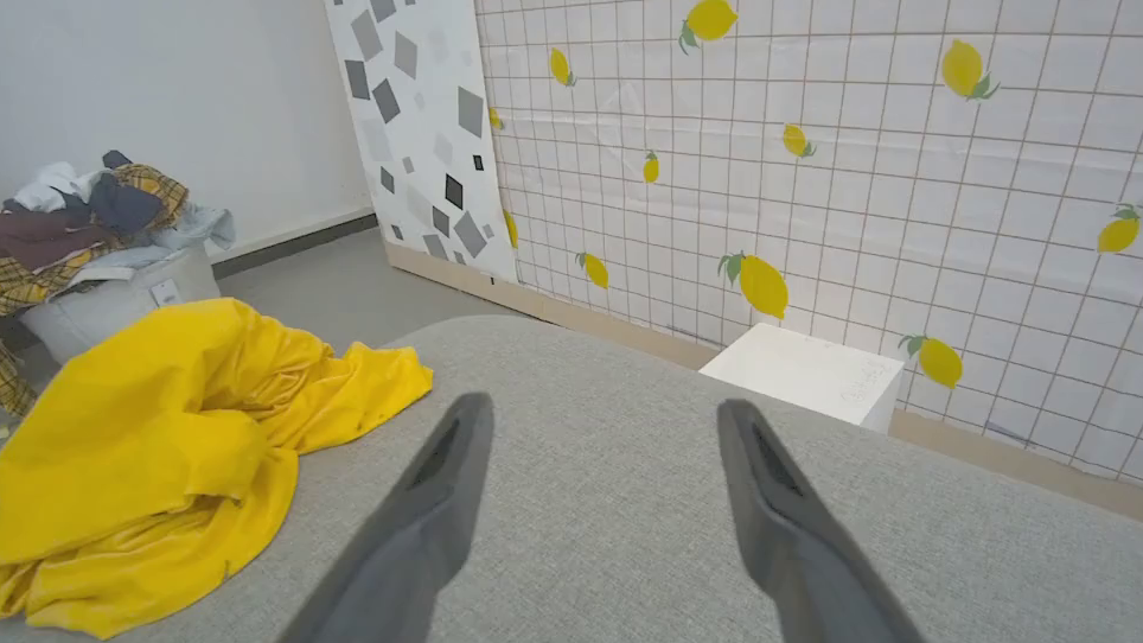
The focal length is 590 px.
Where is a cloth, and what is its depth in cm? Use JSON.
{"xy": [134, 507], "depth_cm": 27.3}
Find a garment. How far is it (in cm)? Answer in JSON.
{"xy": [39, 237], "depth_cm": 100.5}
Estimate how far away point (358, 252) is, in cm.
183.8
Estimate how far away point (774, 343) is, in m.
0.876
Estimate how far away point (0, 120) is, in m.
1.270
